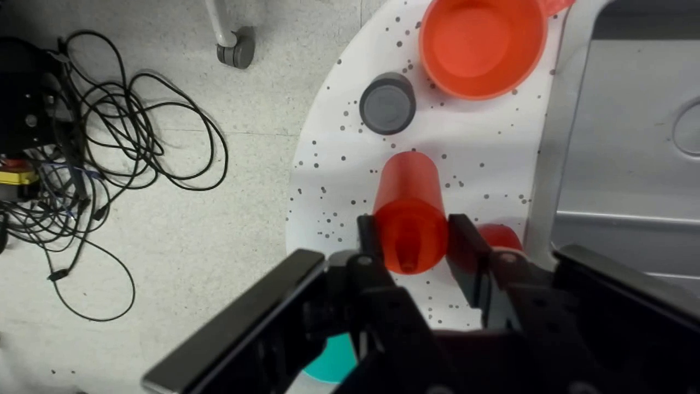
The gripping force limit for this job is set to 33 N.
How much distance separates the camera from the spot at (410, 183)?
18.3 cm
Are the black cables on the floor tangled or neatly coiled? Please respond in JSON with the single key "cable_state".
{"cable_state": "tangled"}
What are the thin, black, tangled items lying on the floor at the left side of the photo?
They are cables.
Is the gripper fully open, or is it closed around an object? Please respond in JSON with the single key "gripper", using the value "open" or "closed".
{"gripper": "closed"}
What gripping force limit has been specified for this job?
33 N
